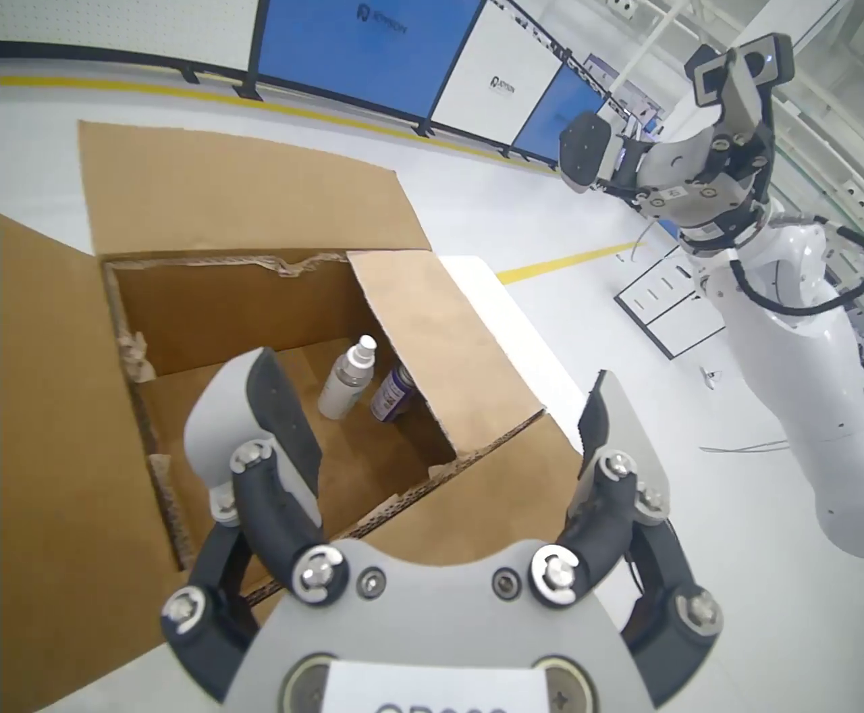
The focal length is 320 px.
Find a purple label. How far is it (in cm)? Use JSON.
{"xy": [389, 398], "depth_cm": 36.4}
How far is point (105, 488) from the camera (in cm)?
14.0
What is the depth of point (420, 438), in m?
0.405
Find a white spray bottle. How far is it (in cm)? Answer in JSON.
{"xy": [344, 379], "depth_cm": 31.0}
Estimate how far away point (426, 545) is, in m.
0.199
